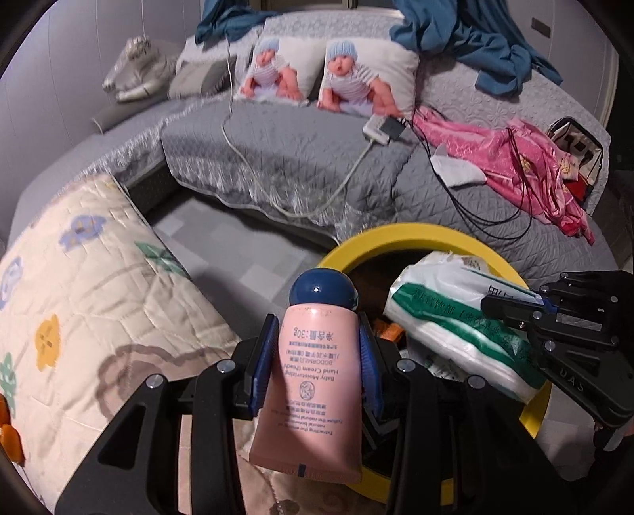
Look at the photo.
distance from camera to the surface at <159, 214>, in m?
1.052 m

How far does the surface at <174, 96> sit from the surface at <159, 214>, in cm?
88.5 cm

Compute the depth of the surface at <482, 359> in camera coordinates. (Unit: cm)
13.7 cm

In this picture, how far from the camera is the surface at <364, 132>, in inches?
23.2 in

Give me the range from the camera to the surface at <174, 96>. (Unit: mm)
1159 mm

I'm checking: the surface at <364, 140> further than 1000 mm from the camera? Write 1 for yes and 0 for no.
0

